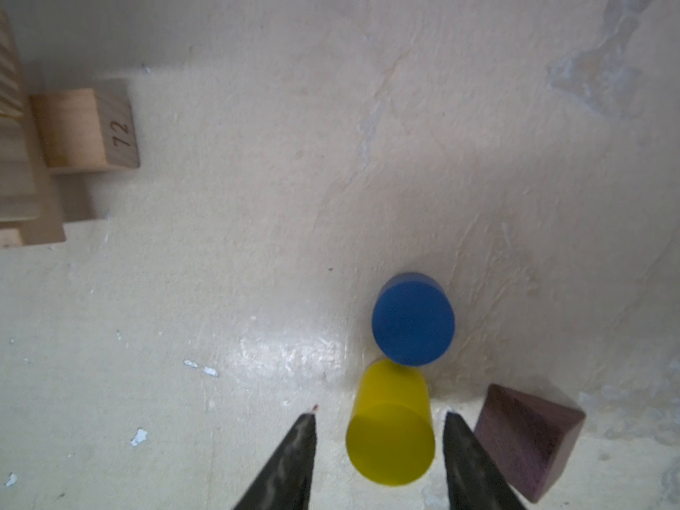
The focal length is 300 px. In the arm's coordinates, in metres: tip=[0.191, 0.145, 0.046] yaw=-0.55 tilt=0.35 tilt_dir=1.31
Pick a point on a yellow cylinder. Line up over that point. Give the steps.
Yellow cylinder: pixel (390, 432)
Where the gripper would land: (379, 427)
Error right in the picture ≈ 0.003 m
Error up in the picture ≈ -0.002 m
Picture right, in the arm's axes = (cos(yaw), sin(yaw)) = (cos(-0.55), sin(-0.55)) = (0.853, -0.523)
Picture up, in the arm's axes = (-sin(yaw), cos(yaw)) = (0.523, 0.853)
Move = error right · picture right + error up · picture up = 0.003 · (0.853, -0.523) + (-0.002) · (0.523, 0.853) = (0.002, -0.003) m
Target = tip + move = (0.191, 0.145) + (0.002, -0.003) = (0.193, 0.142) m
Distance to move = √(0.002² + (-0.003)²) = 0.004 m
Lined up before the move (within 0.02 m)? 0.004 < 0.02, so yes
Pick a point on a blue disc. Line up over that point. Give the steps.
Blue disc: pixel (413, 313)
Where the gripper would land: (379, 427)
Error right in the picture ≈ 0.011 m
Error up in the picture ≈ 0.031 m
Picture right, in the arm's axes = (cos(yaw), sin(yaw)) = (cos(-0.55), sin(-0.55)) = (0.853, -0.523)
Picture up, in the arm's axes = (-sin(yaw), cos(yaw)) = (0.523, 0.853)
Move = error right · picture right + error up · picture up = 0.011 · (0.853, -0.523) + 0.031 · (0.523, 0.853) = (0.026, 0.021) m
Target = tip + move = (0.191, 0.145) + (0.026, 0.021) = (0.217, 0.166) m
Distance to move = √(0.026² + 0.021²) = 0.033 m
Lined up before the move (within 0.02 m)? 0.033 ≥ 0.02, so no
